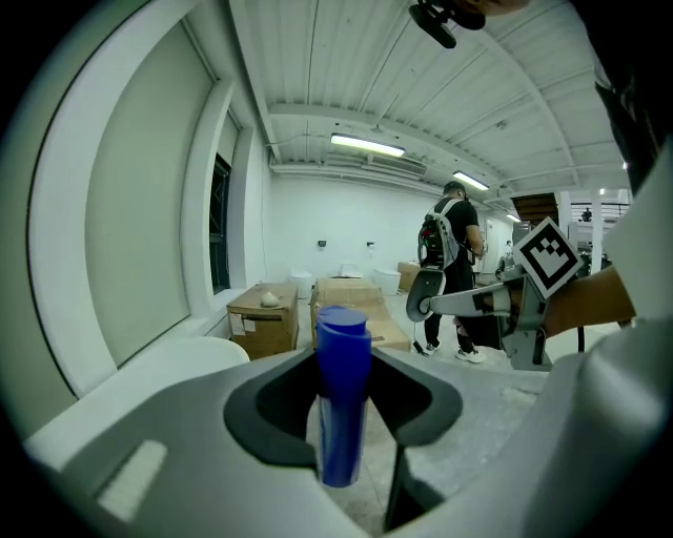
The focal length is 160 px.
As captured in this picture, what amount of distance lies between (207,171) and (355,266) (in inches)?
108.88

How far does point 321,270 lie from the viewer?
10.598 ft

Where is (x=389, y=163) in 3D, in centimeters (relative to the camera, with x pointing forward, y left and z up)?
(247.1, -95.2, 193.9)

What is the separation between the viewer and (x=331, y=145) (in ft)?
7.62

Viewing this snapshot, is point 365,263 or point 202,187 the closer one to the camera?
point 202,187

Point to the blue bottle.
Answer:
(343, 406)

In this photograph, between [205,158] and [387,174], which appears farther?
[387,174]

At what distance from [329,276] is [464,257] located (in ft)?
8.44

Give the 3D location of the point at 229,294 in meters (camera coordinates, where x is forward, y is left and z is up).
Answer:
(1.499, 1.143, -0.260)

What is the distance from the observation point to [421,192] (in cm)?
333.3

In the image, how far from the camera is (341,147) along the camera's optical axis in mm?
2375

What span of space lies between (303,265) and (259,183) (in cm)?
169.4

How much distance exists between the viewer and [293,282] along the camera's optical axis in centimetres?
261.1

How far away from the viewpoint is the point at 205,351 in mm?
558

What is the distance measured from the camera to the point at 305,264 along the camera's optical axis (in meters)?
3.14

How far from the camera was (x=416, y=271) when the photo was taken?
3019 mm

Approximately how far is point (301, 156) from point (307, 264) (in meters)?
2.15

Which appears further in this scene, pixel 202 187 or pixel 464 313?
pixel 202 187
